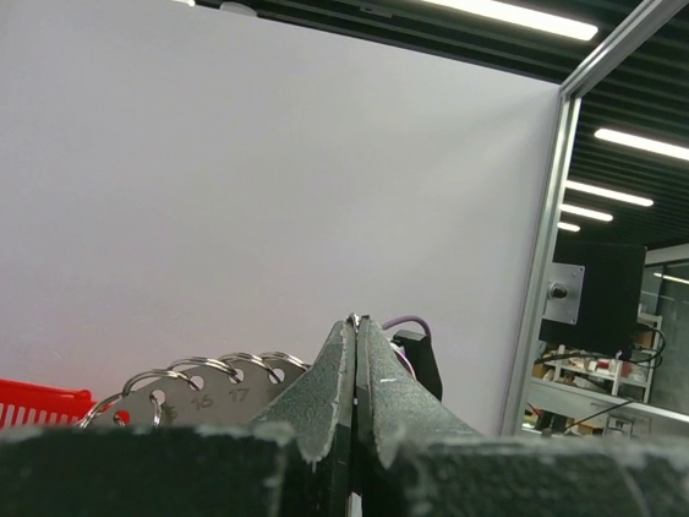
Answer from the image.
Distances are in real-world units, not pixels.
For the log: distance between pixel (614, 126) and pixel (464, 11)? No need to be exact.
1.5 m
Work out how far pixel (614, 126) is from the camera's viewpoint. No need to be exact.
3.4 m
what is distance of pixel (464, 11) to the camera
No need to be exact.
2.6 m
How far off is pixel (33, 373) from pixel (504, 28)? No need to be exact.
2.6 m
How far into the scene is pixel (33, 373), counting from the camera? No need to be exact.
0.9 m
